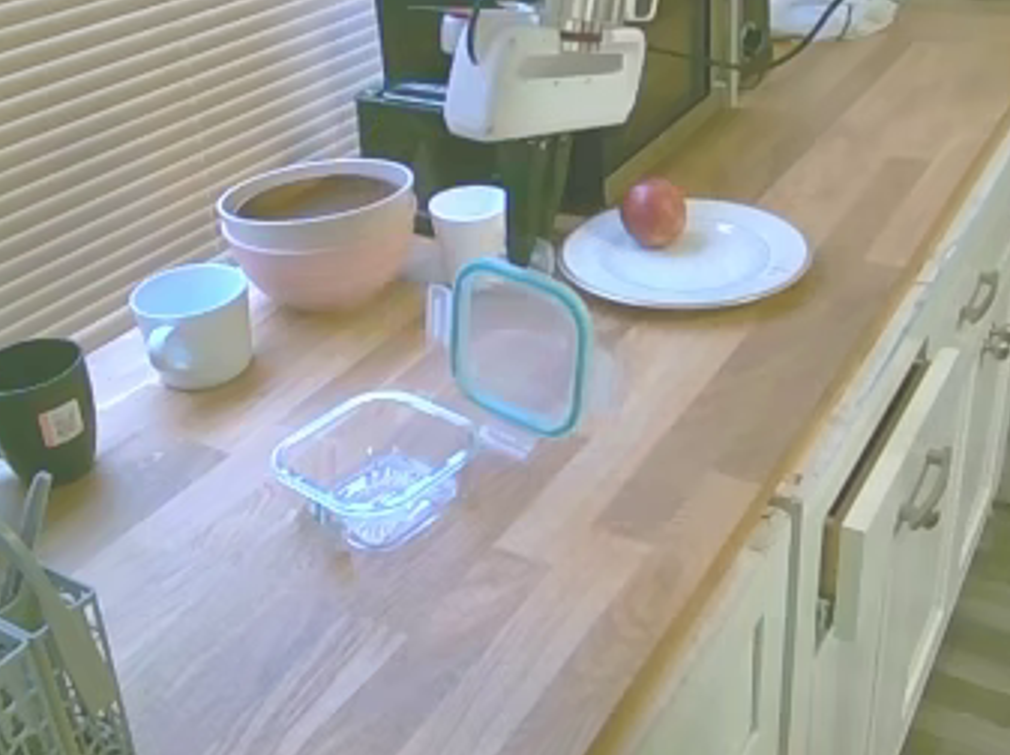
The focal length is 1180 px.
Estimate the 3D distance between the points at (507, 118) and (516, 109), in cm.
1.1
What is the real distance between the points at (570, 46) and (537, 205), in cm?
11.2
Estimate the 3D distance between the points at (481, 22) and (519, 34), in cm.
2.7
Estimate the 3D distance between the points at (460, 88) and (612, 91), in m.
0.16
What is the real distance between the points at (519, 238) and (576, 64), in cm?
12.9
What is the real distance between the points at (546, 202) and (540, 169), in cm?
3.1
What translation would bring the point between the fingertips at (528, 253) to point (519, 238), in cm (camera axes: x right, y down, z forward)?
-0.6, -1.0, -1.2
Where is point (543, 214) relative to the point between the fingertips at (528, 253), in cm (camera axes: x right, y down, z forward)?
1.1, -2.7, -1.8
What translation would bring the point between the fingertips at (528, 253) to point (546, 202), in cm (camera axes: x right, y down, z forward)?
1.3, -3.6, -1.5
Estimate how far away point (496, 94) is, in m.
0.74
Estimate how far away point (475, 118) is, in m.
0.74
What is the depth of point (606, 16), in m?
0.78
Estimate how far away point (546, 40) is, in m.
0.77
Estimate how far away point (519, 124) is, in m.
0.77
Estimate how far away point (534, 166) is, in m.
0.82
